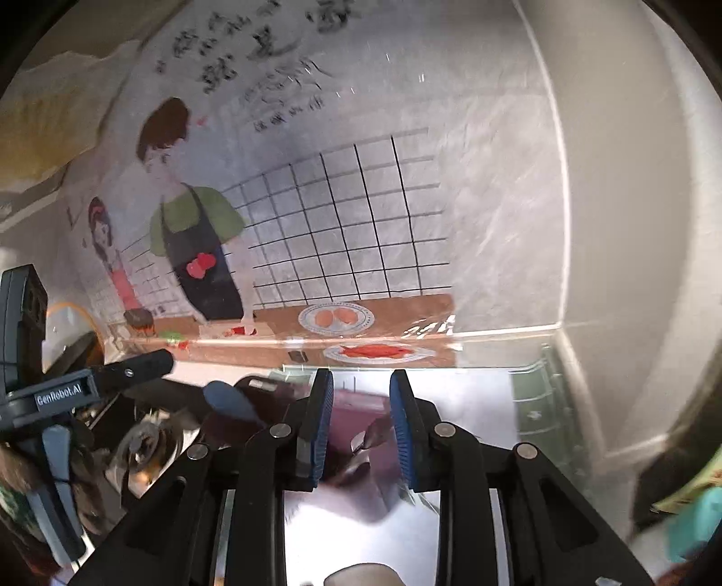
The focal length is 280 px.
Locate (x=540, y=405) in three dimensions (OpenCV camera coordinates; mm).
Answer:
(219, 119, 270)

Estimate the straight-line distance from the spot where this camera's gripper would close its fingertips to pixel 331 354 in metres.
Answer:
0.294

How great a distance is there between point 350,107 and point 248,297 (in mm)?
318

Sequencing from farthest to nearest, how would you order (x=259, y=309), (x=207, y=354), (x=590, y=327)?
(x=207, y=354), (x=259, y=309), (x=590, y=327)

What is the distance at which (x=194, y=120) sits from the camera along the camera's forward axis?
0.278 meters

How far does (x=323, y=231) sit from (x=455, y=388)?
26.3cm

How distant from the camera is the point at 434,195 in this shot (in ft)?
0.894

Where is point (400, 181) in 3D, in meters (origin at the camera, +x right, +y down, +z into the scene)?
(0.043, -0.133, 0.274)

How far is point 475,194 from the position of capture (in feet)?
0.848

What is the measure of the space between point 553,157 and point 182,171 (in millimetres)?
496

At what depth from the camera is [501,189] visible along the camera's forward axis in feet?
0.808

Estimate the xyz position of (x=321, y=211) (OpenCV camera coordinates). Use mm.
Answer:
(-46, -113, 316)

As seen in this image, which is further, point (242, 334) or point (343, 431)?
point (242, 334)

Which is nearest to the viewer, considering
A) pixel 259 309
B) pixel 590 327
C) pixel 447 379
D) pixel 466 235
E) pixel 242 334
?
pixel 590 327

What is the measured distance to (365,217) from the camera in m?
0.307

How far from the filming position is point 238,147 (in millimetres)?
292

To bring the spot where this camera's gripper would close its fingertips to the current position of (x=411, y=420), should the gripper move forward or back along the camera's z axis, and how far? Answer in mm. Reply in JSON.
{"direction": "back", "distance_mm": 45}

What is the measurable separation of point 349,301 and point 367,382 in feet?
0.394

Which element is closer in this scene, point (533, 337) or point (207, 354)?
point (533, 337)

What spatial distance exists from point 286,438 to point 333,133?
296 mm

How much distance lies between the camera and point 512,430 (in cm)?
25.9

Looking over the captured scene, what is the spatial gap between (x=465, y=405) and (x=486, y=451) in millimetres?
274

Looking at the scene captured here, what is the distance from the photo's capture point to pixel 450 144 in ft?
0.779

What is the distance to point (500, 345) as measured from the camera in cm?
33.0

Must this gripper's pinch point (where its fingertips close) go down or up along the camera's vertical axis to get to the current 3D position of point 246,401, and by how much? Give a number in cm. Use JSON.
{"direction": "down", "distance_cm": 6.7}

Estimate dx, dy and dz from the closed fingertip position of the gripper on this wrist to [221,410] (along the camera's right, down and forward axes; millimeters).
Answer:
(-147, 74, 124)

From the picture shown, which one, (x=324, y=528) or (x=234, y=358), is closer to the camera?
(x=324, y=528)
